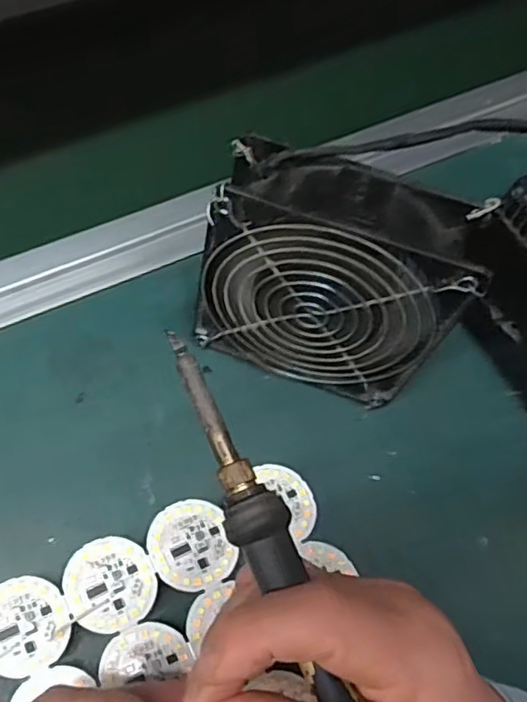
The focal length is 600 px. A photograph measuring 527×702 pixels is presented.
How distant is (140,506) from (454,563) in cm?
17.0

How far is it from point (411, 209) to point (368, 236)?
3.1cm

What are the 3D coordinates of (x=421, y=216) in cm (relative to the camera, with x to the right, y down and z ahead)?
(6.4, -5.5, 27.9)

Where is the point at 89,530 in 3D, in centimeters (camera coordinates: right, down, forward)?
(-9.2, 9.5, 29.6)

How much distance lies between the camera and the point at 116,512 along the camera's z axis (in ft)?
0.995

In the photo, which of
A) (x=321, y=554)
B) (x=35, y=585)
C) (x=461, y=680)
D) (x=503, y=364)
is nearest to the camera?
(x=461, y=680)

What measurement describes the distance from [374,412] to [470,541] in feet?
0.280

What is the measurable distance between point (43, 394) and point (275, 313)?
0.139 metres

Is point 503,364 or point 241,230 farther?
point 503,364

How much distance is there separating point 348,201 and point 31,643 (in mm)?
242

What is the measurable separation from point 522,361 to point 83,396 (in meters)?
0.248

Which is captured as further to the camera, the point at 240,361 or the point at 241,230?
the point at 240,361

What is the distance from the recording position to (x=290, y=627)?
0.168m

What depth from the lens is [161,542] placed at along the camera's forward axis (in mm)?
283

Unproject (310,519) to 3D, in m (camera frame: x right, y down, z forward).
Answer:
(0.022, 0.087, 0.304)

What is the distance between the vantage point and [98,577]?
0.271 m

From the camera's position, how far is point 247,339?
341 mm

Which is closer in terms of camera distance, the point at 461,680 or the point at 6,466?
the point at 461,680

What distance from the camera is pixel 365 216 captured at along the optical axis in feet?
0.865

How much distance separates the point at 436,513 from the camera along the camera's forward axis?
33.2 centimetres

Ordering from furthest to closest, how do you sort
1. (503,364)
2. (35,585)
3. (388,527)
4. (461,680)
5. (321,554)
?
(503,364) → (388,527) → (321,554) → (35,585) → (461,680)

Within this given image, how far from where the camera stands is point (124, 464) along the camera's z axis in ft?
1.038

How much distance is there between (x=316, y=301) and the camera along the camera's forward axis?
30.0 cm
